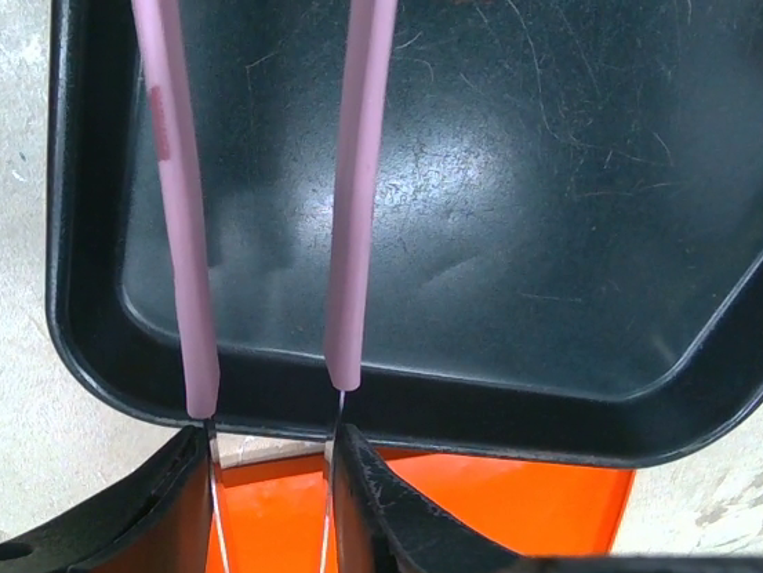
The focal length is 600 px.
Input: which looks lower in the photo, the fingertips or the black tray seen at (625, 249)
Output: the fingertips
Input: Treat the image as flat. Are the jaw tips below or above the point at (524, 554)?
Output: above
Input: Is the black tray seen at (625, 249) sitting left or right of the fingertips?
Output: right
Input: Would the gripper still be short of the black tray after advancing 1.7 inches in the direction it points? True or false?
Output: true
